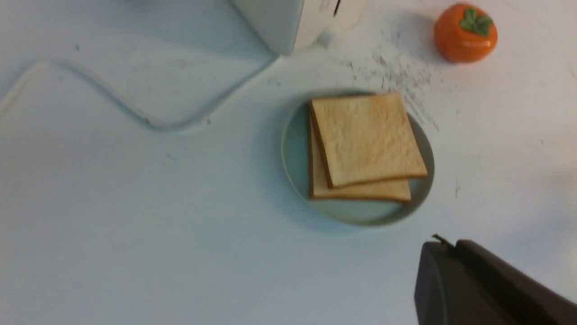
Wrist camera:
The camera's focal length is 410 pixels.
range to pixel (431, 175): 457 mm
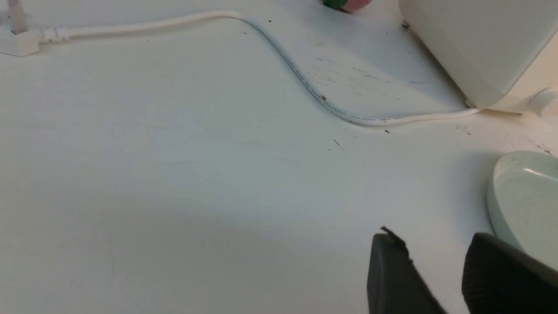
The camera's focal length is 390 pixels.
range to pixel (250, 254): 210 mm
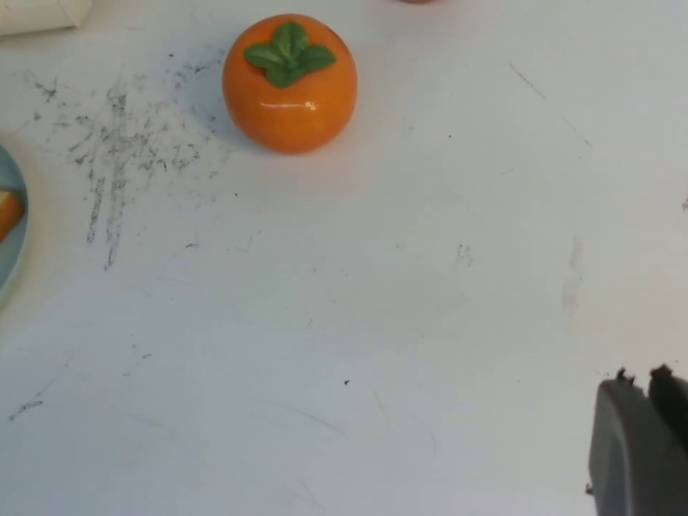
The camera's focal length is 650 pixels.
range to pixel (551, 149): 435 mm
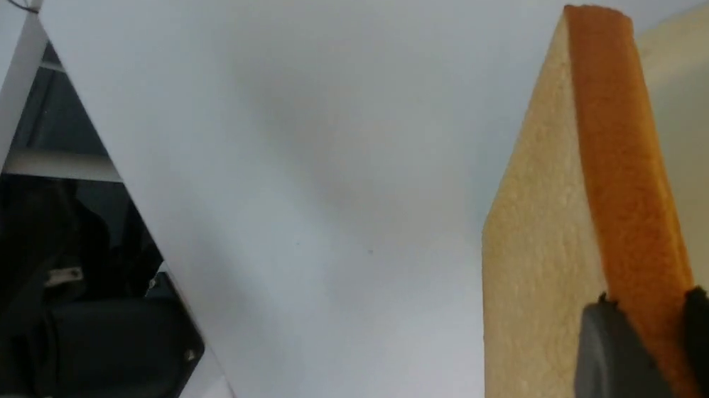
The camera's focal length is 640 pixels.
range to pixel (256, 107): 452 mm
